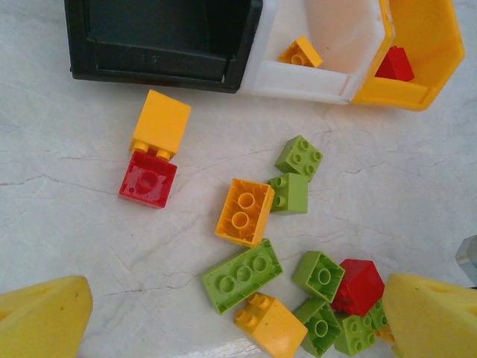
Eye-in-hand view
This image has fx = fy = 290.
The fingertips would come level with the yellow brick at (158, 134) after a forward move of 5 in.
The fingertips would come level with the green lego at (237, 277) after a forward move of 4 in.
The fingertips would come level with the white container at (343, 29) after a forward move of 10 in.
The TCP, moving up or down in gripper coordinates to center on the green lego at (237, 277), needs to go 4 in down.
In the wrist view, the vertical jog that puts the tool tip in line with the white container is 3 in up.
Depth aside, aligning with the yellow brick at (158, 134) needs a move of 2 in to the left and 0 in up.
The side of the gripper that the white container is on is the right.
